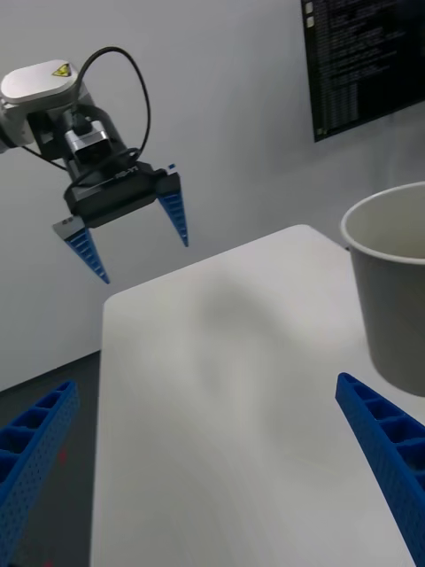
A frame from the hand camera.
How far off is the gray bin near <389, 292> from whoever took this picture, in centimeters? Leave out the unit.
38.5
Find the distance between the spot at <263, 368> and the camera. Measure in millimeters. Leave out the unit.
586
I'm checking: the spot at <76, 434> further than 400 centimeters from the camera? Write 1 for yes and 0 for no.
0
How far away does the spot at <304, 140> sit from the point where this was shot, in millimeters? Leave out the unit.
1744
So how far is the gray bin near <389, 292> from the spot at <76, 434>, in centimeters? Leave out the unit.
153.3
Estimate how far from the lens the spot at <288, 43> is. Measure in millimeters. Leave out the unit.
1533
